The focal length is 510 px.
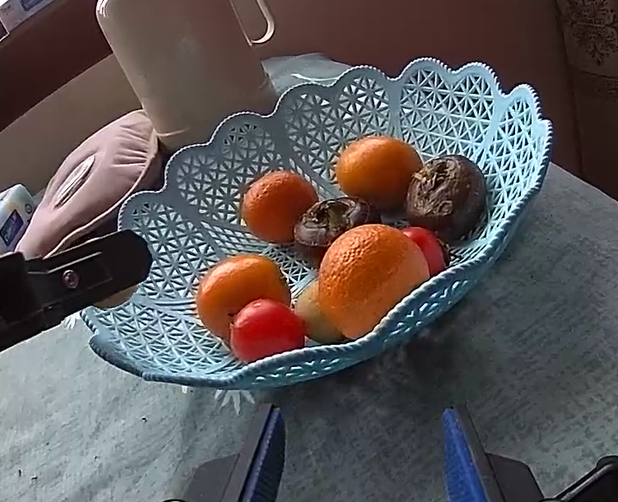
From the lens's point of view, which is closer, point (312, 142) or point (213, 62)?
point (312, 142)

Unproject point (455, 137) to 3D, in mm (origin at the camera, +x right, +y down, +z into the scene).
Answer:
(74, -59, 249)

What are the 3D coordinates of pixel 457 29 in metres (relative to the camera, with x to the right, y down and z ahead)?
(0.239, -0.377, 0.766)

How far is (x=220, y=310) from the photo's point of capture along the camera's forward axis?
20.4 cm

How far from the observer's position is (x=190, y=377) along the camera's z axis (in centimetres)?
14.3

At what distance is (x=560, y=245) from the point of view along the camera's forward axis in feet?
0.610

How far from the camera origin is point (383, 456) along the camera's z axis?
153mm

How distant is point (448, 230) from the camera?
20.8 cm

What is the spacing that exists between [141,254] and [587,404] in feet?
0.498

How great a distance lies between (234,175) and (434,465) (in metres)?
0.214

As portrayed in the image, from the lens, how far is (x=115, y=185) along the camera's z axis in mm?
399

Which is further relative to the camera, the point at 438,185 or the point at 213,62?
the point at 213,62

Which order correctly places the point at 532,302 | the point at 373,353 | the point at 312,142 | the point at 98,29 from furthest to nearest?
the point at 98,29 > the point at 312,142 > the point at 532,302 > the point at 373,353

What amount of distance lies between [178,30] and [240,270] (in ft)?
0.970

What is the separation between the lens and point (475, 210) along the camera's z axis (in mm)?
205

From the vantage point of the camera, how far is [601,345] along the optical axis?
0.143 m

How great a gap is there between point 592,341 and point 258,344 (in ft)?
0.394

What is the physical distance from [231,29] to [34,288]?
0.388 meters

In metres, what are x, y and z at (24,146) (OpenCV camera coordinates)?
(-0.424, -0.162, 0.656)

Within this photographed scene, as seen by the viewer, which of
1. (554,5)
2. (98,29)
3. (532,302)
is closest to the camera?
(532,302)

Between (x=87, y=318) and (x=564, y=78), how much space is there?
3.139 ft

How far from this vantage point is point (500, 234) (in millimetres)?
134

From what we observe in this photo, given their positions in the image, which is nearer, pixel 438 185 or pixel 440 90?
pixel 438 185
